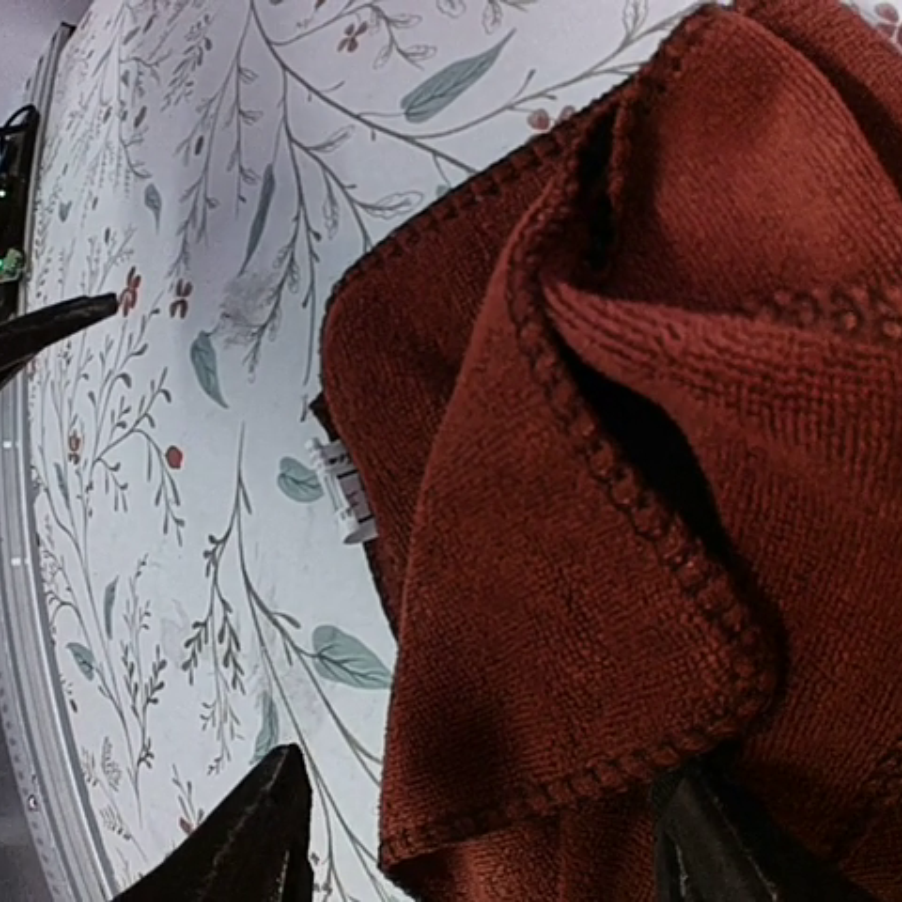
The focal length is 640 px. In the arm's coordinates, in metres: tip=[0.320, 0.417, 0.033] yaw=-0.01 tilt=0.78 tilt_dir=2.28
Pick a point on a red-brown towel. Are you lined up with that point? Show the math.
Red-brown towel: at (701, 399)
Spot straight below the gripper: (486, 771)
Gap right in the picture ≈ 0.038 m
Gap up in the picture ≈ 0.054 m
Picture right, in the arm's axes = (cos(yaw), sin(yaw)) = (cos(-0.01), sin(-0.01)) = (1.000, -0.010)
Picture up, in the arm's axes = (-sin(yaw), cos(yaw)) = (0.010, 1.000)
Move = gap right × picture right + gap up × picture up = 0.038 × (1.000, -0.010) + 0.054 × (0.010, 1.000) = (0.039, 0.054) m
New position = tip + move = (0.320, 0.417) + (0.039, 0.054) = (0.359, 0.471) m
Length of the move = √(0.039² + 0.054²) = 0.067 m
Lined up (within 0.02 m)? 0.067 ≥ 0.02, so no
